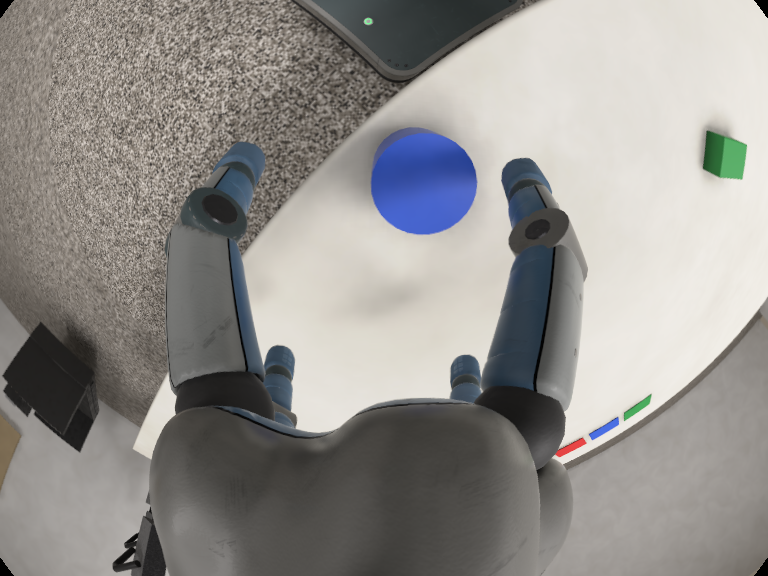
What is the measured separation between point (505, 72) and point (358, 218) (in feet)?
0.514

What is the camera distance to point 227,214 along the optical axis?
71 millimetres

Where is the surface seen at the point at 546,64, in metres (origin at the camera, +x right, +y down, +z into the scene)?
(0.117, -0.162, 0.135)

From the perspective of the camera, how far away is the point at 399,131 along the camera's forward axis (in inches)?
6.39

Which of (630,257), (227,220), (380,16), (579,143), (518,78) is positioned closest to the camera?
(227,220)

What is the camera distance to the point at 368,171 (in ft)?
0.621

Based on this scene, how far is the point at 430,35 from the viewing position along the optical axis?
1.509ft

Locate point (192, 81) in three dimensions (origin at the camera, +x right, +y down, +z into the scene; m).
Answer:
(-0.675, -0.728, 0.643)

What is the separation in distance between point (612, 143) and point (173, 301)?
29.7 centimetres

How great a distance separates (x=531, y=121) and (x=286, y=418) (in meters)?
0.249

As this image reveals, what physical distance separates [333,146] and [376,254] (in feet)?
2.539

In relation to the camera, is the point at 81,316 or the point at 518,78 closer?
the point at 518,78

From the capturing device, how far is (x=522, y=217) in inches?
3.29

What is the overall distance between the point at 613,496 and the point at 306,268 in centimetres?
609.2

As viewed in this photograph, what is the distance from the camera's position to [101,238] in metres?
0.959

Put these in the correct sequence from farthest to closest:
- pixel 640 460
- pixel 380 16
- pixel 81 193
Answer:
pixel 640 460
pixel 81 193
pixel 380 16

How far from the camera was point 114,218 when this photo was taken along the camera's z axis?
2.982 feet

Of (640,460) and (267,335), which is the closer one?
(267,335)

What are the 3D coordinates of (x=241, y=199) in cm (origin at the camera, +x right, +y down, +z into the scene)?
(-4.8, -3.0, 8.4)

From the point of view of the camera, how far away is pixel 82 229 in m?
0.909

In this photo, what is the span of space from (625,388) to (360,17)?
1.003 metres

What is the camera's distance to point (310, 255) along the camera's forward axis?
22.9 centimetres

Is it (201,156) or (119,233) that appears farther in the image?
(119,233)
